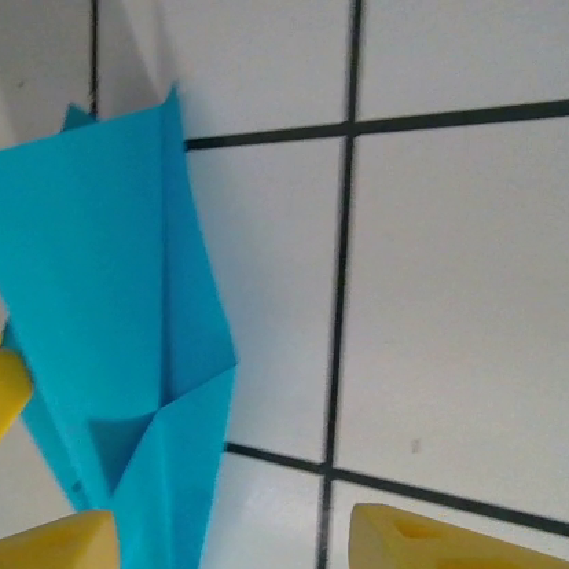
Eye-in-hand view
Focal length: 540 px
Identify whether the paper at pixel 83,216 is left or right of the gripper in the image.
Looks like left.
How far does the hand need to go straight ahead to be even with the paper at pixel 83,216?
Around 8.8 cm forward.
